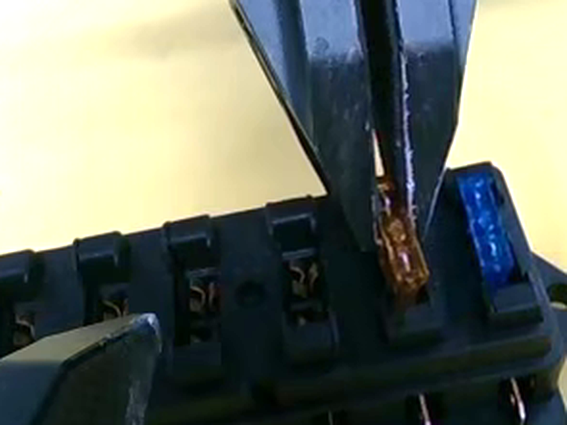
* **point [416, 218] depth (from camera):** 11.6 centimeters
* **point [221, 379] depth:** 11.7 centimeters
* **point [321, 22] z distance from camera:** 10.6 centimeters
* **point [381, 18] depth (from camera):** 11.0 centimeters
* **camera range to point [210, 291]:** 12.8 centimeters
